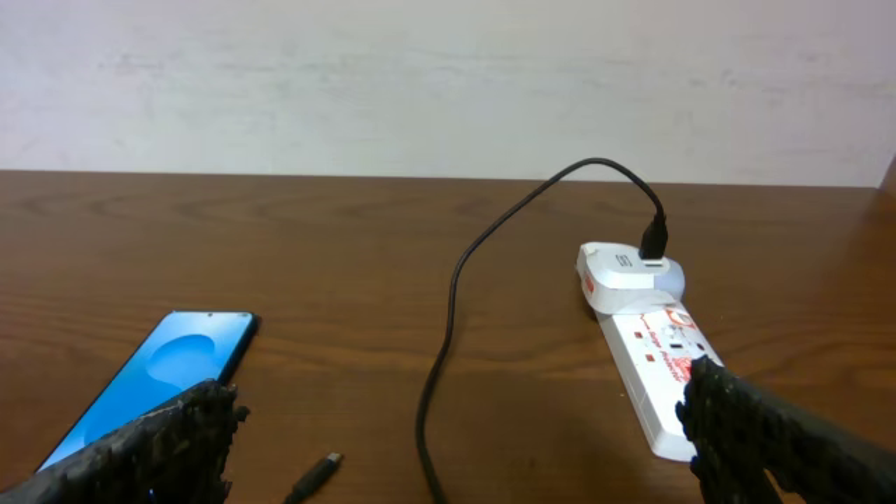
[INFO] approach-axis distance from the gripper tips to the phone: 19.1 cm.
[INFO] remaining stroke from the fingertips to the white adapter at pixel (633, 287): 21.4 cm.
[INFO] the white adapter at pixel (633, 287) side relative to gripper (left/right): Right.
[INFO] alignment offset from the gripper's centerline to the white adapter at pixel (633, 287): Right 13.5 cm; down 8.8 cm.
